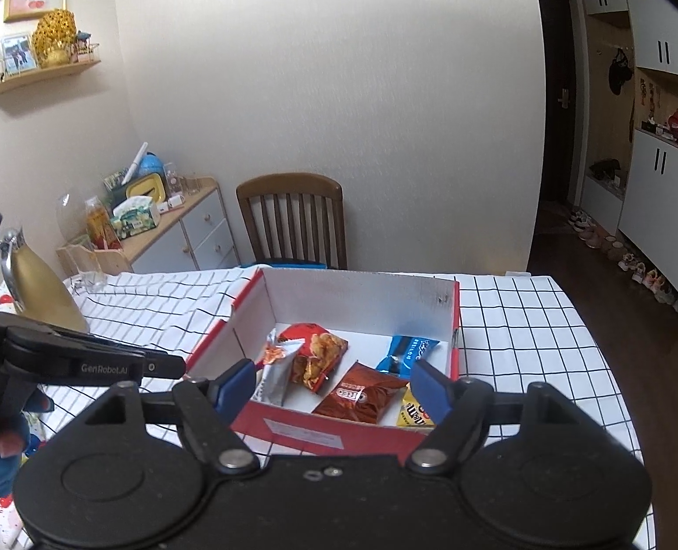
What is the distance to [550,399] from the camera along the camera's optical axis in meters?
0.07

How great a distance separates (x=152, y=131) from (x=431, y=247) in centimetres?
126.1

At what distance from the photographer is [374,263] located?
4.490 ft

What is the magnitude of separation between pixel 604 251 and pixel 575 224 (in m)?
0.38

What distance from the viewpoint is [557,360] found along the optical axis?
1.248 ft

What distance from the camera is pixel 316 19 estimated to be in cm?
84.3

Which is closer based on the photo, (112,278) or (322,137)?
(112,278)

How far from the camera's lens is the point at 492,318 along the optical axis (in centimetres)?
47.0

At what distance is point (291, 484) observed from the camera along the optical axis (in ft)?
0.16

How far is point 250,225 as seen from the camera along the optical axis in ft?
4.25

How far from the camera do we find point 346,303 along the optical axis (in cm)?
45.7

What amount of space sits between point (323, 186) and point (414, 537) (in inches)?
43.67

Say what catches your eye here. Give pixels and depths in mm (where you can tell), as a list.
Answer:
- red chip bag [317, 351]: 402 mm
- blue Oreo pack [405, 351]: 400 mm
- glass [93, 270]
- wooden chair [293, 217]: 1265 mm
- gold flask [38, 287]
- brown Oreo pack [364, 395]: 329 mm

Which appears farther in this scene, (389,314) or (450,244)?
(450,244)

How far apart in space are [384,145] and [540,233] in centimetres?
176.6

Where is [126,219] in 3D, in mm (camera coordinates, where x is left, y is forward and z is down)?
(669, 866, -184)

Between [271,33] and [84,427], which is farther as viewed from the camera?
[271,33]

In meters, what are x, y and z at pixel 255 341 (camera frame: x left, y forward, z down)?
(0.121, 0.456, 0.096)
